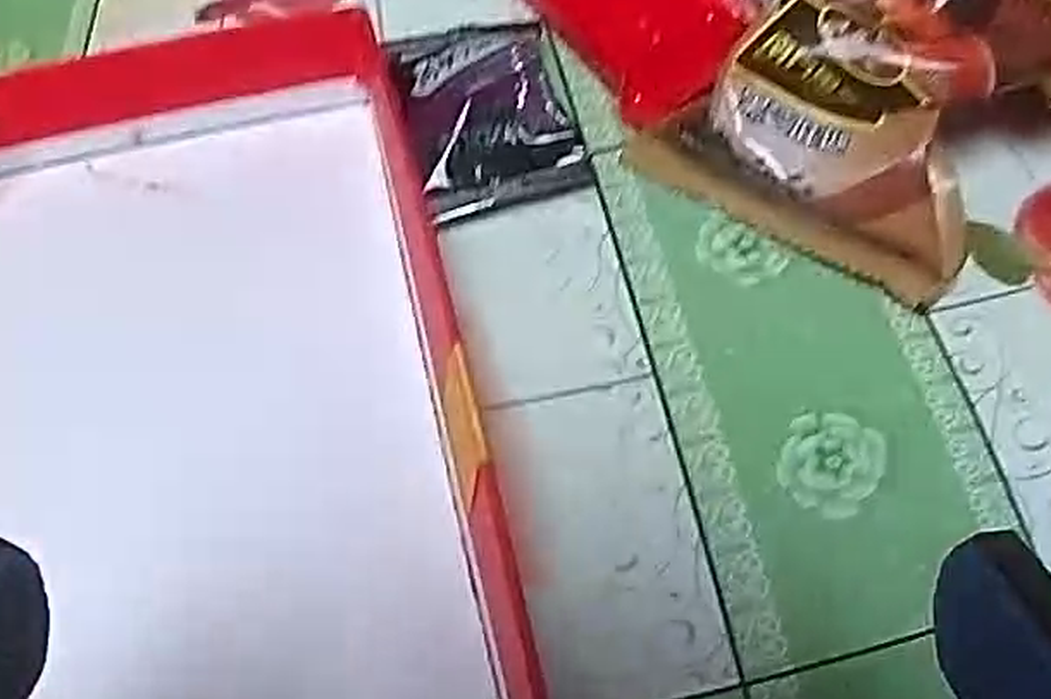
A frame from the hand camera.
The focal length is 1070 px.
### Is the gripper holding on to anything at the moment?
No, nothing

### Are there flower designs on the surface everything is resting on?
Yes, there are

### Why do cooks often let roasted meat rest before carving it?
Resting helps the meat hold on to its juices when it is cut.

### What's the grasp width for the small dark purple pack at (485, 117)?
4.1 cm.

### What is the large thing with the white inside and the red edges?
It looks like a shallow open box or tray with red sides and a white inside.

